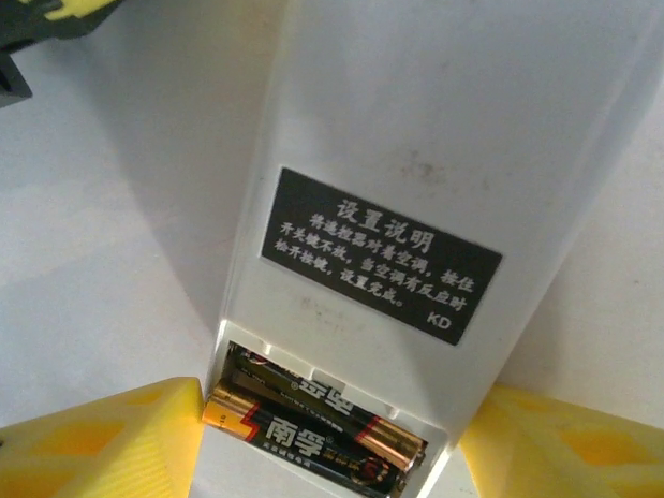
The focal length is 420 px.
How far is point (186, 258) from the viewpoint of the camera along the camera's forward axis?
4.08 inches

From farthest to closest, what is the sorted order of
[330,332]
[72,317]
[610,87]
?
[72,317] → [330,332] → [610,87]

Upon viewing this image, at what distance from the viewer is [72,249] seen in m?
0.12

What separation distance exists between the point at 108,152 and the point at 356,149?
7.1 cm

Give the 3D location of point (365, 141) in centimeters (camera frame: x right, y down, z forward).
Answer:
(0.5, -1.6, 6.3)

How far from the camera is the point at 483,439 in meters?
0.09

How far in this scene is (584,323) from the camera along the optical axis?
0.249 ft

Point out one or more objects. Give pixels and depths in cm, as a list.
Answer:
- remote control (417,119): 6.0 cm

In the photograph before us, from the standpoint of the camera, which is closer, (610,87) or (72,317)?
(610,87)

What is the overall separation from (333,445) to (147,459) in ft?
0.11

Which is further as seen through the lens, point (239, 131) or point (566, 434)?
point (239, 131)

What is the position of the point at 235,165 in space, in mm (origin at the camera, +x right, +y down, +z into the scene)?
(-21, -18, 91)

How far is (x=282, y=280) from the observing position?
7.5 centimetres

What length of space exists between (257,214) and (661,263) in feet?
0.22

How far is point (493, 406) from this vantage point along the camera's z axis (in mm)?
79

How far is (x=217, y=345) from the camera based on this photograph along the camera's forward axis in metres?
0.08

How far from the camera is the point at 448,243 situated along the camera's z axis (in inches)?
2.47

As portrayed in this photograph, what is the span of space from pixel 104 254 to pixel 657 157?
12.3 centimetres
